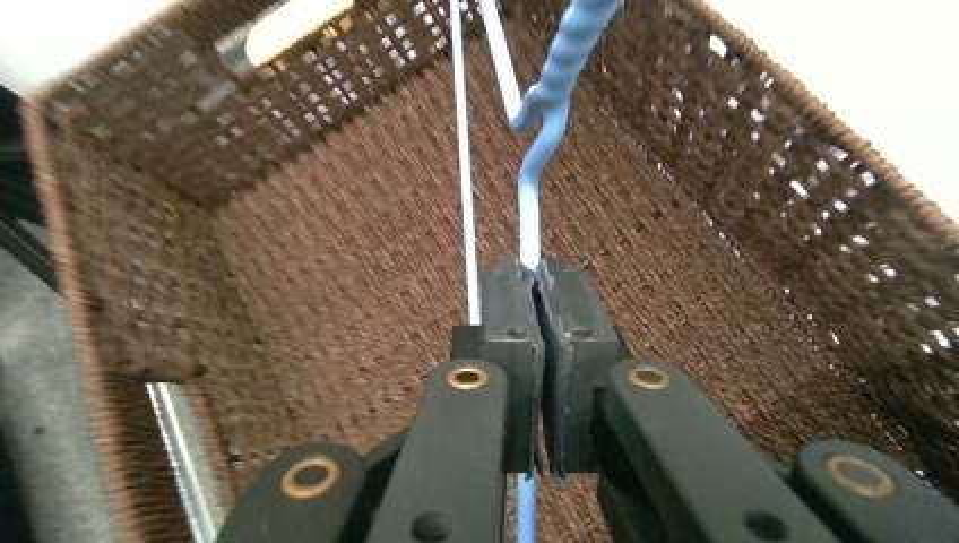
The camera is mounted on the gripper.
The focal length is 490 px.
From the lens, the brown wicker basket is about 32.5 cm away.
